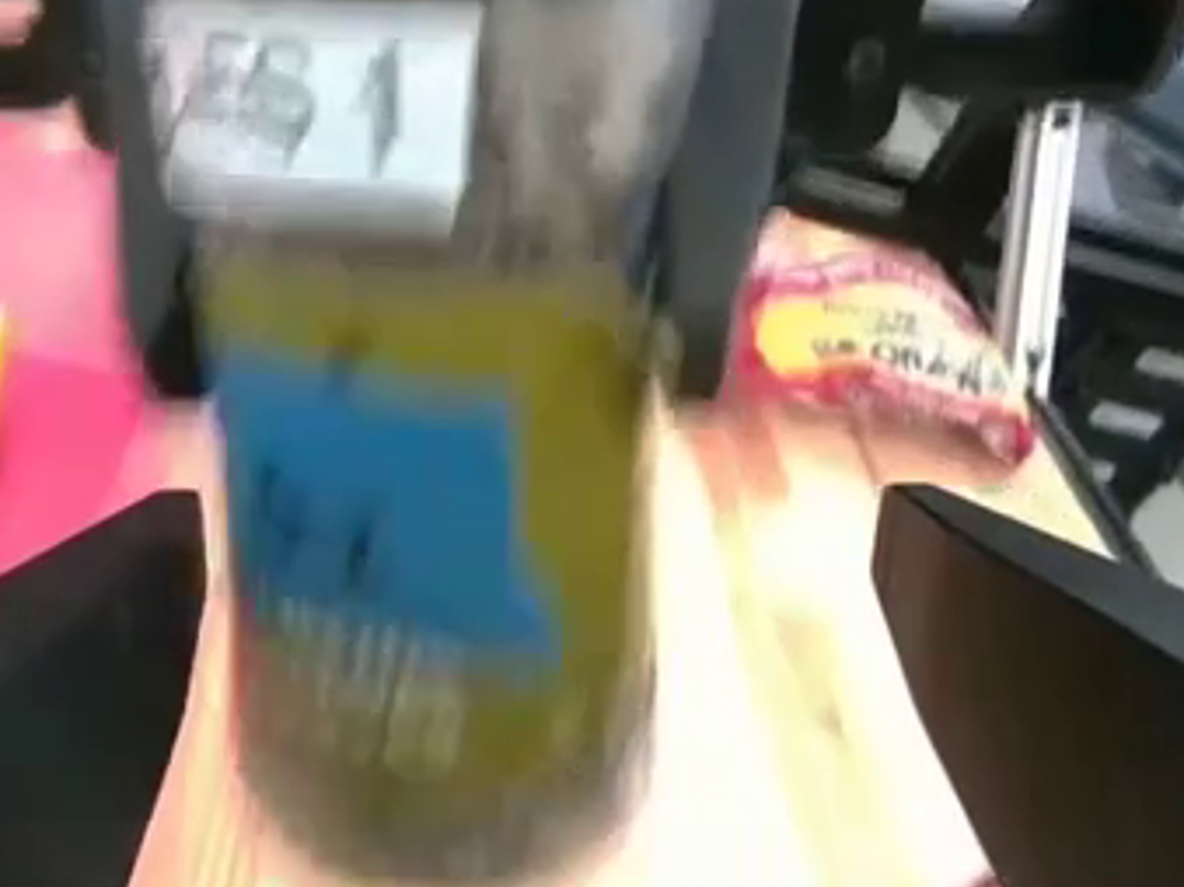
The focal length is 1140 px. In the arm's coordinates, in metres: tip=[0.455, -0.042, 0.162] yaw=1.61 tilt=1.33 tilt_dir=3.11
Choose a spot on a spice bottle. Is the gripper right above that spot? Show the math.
Spice bottle: at (424, 459)
Going straight down, the gripper lands at: (562, 540)
Gap right in the image ~ -0.019 m
Gap up in the image ~ -0.016 m (as if seen from straight overhead; perspective puts the point's pixel above the landing spot)
Image right, in the arm's axes = (cos(yaw), sin(yaw)) = (cos(1.61), sin(1.61)) = (-0.039, 0.999)
Image up, in the arm's axes = (-sin(yaw), cos(yaw)) = (-0.999, -0.039)
Move = gap right * image right + gap up * image up = -0.019 * (-0.039, 0.999) + (-0.016) * (-0.999, -0.039) = (0.017, -0.018) m
Goal = tip + move = (0.455, -0.042) + (0.017, -0.018) = (0.472, -0.060) m
Length of the move = sqrt(0.017**2 + (-0.018)**2) = 0.025 m
Lined up (within 0.02 m)? 0.025 >= 0.02, so no
